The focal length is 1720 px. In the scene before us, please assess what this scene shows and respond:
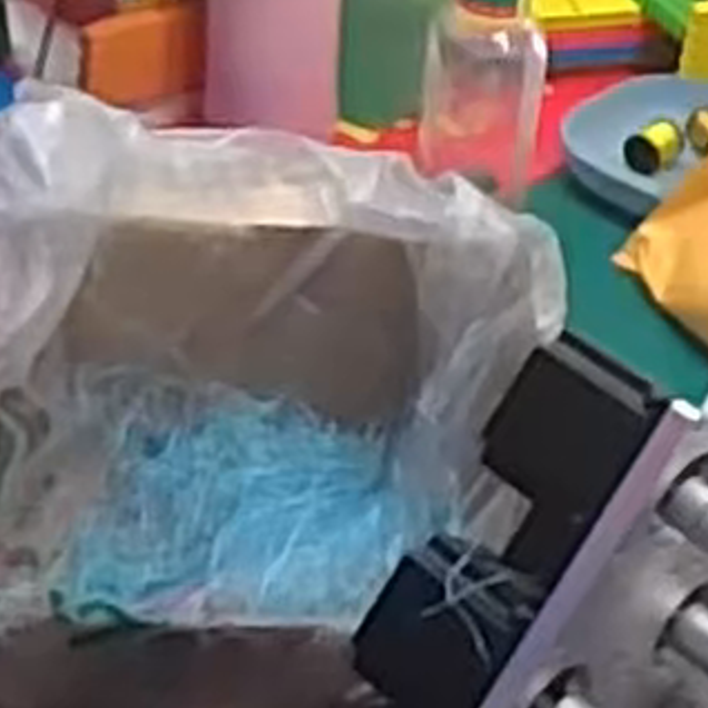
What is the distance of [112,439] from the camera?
30.43 inches

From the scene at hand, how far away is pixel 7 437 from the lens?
67.2 cm

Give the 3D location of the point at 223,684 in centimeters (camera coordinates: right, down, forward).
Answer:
(-5.0, 12.8, 68.3)

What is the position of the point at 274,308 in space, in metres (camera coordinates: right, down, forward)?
(-0.035, -0.020, 0.771)

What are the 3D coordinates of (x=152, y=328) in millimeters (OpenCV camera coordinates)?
(-88, -11, 773)

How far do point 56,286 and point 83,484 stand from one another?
112mm

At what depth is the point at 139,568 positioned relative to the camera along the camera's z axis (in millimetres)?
743

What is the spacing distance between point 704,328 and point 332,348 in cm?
24.1

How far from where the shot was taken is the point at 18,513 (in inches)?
28.88

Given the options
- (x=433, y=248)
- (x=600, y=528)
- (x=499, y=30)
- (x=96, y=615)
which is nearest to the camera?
(x=600, y=528)

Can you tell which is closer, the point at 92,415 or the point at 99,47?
the point at 92,415

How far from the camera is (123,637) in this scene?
2.205 ft

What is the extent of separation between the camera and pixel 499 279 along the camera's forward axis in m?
0.74

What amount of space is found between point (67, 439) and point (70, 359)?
35 mm

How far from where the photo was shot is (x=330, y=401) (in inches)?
31.25

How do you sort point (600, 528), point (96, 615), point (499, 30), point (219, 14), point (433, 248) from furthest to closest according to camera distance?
point (219, 14)
point (499, 30)
point (433, 248)
point (96, 615)
point (600, 528)

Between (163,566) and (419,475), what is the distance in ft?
0.37

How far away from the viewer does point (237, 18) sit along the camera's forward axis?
40.09 inches

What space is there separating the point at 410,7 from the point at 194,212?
0.33 m

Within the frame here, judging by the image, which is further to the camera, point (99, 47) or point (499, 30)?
point (99, 47)

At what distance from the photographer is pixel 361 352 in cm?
78.0

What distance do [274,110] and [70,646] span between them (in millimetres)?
458
